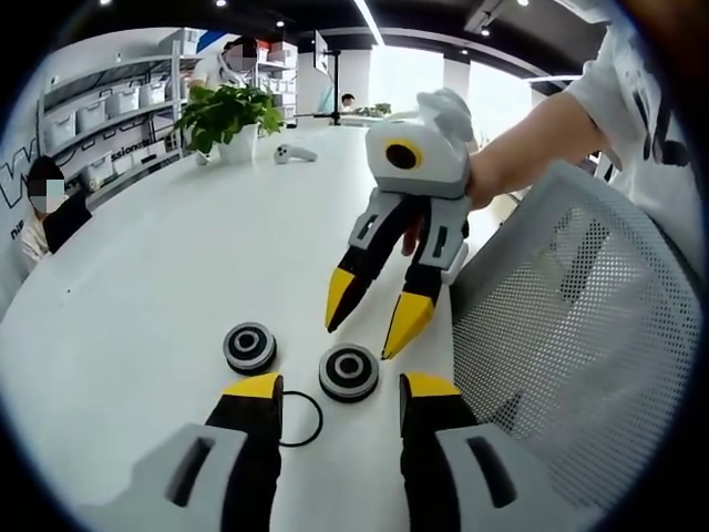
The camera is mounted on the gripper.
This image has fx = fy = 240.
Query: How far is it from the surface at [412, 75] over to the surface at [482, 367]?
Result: 548.3 centimeters
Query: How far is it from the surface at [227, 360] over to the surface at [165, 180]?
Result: 83.8 centimeters
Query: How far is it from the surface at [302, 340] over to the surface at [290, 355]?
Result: 1.7 centimeters
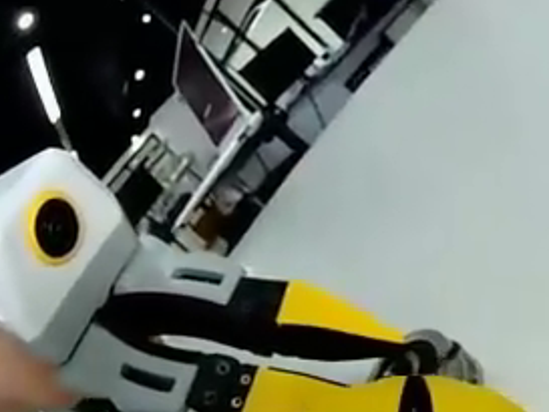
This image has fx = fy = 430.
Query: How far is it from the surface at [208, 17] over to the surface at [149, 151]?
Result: 158.8 centimeters
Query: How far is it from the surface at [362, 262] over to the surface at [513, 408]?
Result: 20.4 centimeters
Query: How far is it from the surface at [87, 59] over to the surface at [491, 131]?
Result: 388.0 centimeters
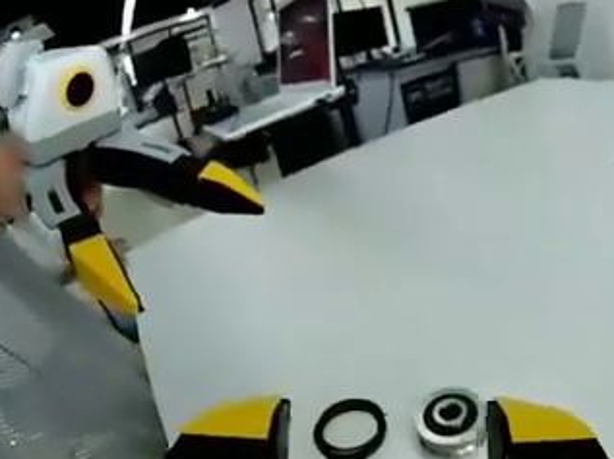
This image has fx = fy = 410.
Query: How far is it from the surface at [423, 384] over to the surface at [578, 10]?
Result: 228.5 centimeters
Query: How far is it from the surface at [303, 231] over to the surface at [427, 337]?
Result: 26.3 centimeters
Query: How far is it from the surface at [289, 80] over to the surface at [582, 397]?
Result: 93.0 centimeters
